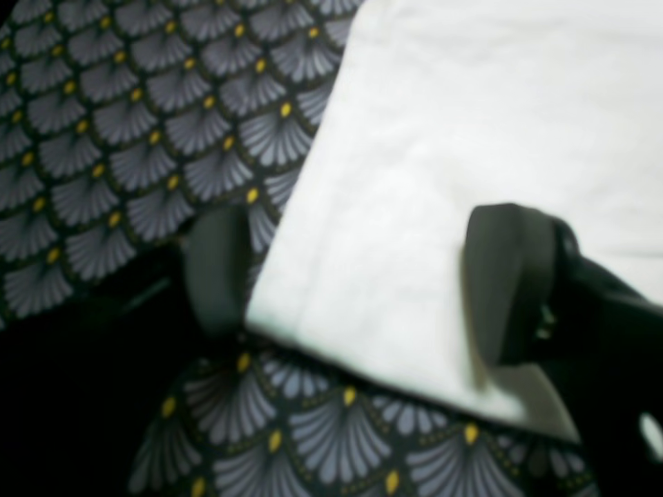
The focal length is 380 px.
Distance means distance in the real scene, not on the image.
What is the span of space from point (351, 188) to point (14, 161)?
166 millimetres

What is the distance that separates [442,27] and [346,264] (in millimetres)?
116

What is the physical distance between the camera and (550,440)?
105mm

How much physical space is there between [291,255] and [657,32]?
0.169 m

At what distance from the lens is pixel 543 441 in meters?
0.106

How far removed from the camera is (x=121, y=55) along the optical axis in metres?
0.200

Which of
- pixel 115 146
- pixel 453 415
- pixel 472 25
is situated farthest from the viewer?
pixel 115 146

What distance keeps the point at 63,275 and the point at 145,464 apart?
0.277 feet

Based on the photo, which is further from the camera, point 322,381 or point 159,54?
point 159,54

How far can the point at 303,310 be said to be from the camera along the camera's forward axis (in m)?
0.133

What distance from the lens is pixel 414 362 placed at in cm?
12.0

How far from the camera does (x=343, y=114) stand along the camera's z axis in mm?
158

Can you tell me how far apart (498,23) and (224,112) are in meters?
0.126

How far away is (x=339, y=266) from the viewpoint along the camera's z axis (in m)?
0.137

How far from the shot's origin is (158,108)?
18.4 cm

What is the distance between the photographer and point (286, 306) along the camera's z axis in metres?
0.134

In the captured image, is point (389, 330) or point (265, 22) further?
point (265, 22)

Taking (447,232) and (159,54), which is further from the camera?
(159,54)

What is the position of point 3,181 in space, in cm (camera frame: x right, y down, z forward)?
(-15.4, -3.2, 18.8)

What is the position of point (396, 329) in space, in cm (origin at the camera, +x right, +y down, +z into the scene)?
(2.2, 2.7, 12.5)

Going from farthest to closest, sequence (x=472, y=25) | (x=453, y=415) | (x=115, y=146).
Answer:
(x=115, y=146)
(x=472, y=25)
(x=453, y=415)

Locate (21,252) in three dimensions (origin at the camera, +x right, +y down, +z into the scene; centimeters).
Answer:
(-13.4, 0.2, 17.2)

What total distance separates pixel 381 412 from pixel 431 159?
3.66 inches
